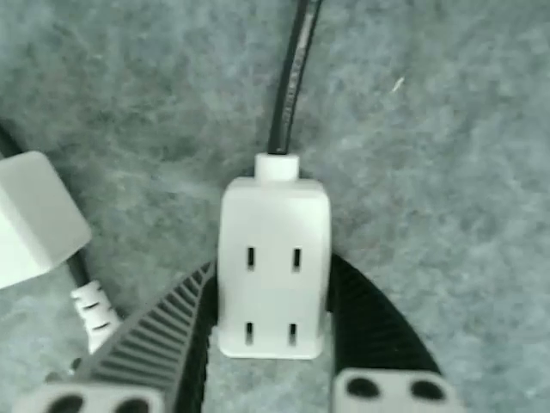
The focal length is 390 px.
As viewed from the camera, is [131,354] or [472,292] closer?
[131,354]

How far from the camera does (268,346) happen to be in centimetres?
10.6

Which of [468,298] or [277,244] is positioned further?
[468,298]

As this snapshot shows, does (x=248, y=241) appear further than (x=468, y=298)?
No

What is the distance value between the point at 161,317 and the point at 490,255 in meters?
0.094

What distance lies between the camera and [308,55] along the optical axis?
0.100m

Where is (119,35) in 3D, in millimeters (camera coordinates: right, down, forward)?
(-40, -45, 102)

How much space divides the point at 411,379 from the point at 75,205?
0.317 ft

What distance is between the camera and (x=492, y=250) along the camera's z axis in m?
0.115

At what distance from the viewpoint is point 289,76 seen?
0.096 m

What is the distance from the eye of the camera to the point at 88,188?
0.116 meters

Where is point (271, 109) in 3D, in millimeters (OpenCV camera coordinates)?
(-1, -26, 105)

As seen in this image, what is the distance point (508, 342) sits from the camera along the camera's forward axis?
12.5 centimetres

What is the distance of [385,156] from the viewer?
4.23 inches

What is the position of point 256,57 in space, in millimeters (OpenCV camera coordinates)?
(-4, -39, 101)

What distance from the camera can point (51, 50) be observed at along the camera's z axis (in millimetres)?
104

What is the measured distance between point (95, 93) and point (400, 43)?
8.2 centimetres

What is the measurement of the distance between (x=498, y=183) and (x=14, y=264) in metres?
0.131

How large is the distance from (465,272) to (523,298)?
21mm

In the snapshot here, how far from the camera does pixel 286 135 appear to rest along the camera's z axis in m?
0.099

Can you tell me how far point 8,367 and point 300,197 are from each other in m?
0.129
